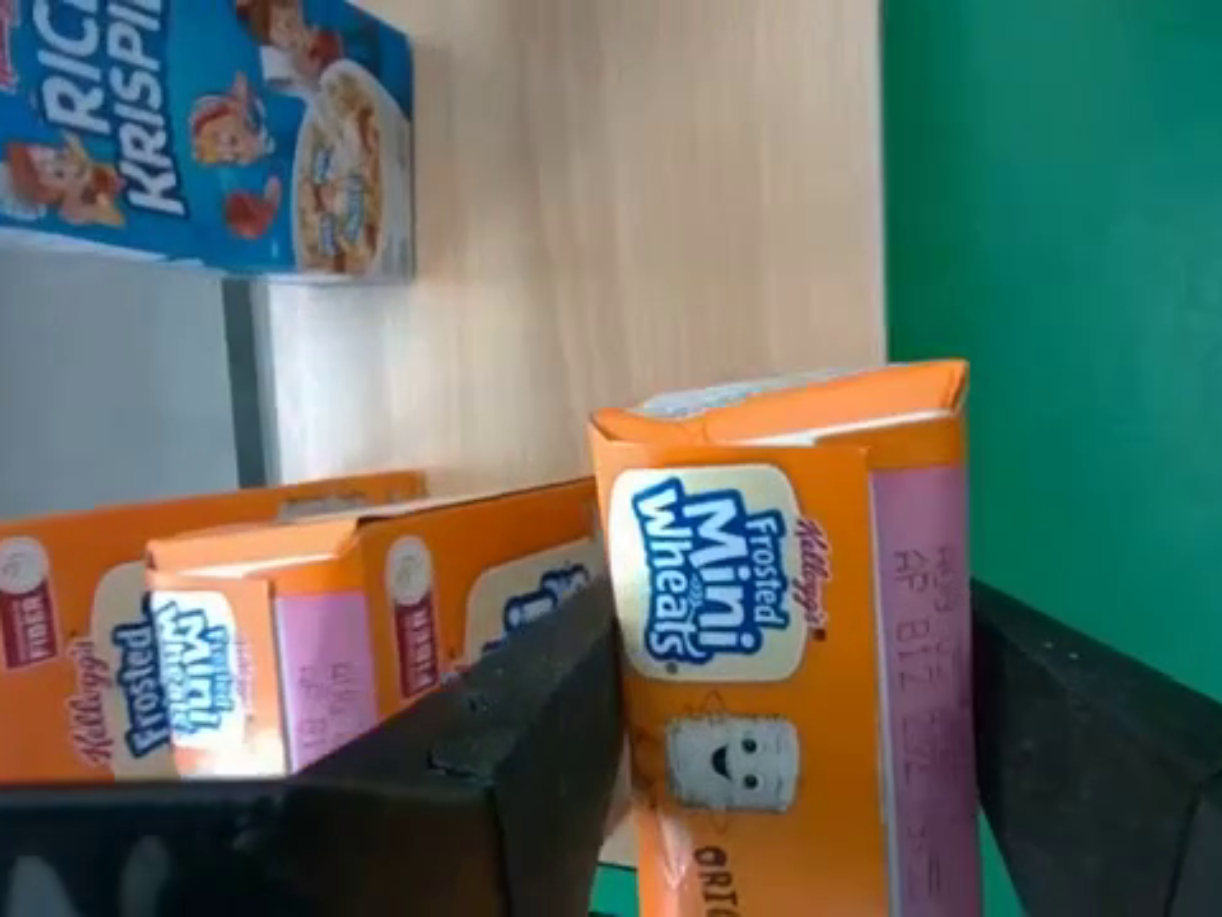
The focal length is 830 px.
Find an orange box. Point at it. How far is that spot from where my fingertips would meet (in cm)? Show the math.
Where the fingertips would meet: at (789, 610), depth: about 11.0 cm
Orange box: at (782, 485), depth: about 8.1 cm
Forward = object depth - fingertip depth = 8.1 - 11.0 = -2.9 cm
Right of the fingertips: about -0.3 cm
Down from the fingertips: about -1.7 cm
Total distance = sqrt(forward^2 + right^2 + down^2) = sqrt((-2.9)^2 + (-0.3)^2 + (-1.7)^2) = 3.4 cm
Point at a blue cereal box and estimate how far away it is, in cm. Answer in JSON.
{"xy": [148, 128], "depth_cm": 16.8}
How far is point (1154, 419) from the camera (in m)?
0.312
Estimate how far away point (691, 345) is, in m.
0.217
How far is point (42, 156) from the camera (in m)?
0.150
